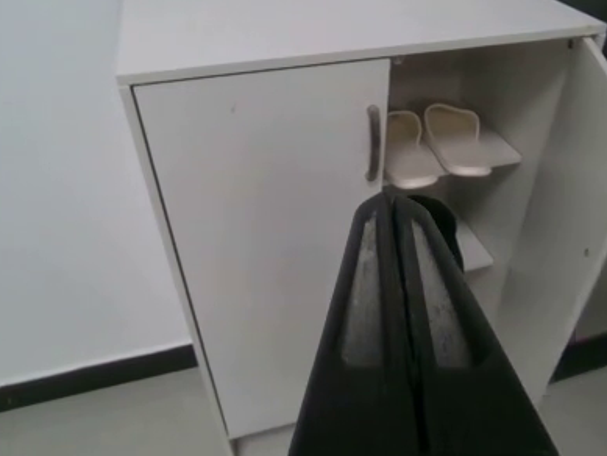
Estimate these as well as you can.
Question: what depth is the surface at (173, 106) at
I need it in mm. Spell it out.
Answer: Four hundred seventy-four millimetres.

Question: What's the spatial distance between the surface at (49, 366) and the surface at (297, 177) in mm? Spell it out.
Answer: Seven hundred sixty-seven millimetres.

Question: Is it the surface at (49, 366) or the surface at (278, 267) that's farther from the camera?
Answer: The surface at (49, 366).

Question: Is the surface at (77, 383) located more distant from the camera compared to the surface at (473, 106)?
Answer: Yes.

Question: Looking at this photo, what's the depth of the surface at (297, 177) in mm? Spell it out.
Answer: Five hundred fifty-seven millimetres.

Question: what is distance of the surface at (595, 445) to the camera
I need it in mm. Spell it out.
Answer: Nine hundred eighty-one millimetres.

